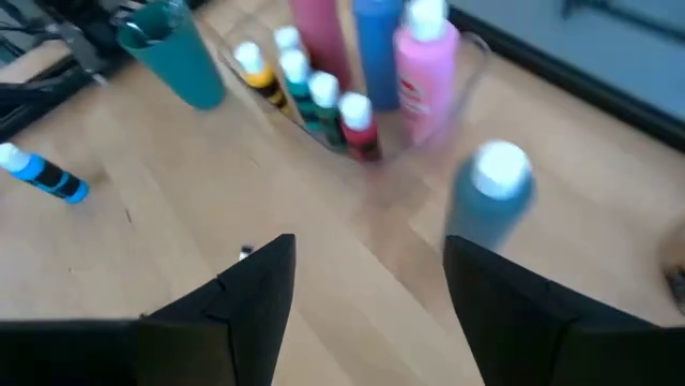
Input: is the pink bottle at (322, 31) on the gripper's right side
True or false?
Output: False
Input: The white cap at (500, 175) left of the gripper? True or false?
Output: False
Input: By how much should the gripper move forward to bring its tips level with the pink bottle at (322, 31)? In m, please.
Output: 0.319 meters
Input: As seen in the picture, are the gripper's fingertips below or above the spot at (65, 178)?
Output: Below
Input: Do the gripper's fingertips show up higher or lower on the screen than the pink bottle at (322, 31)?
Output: Lower
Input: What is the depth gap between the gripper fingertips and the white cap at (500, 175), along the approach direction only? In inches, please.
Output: 3.7 inches
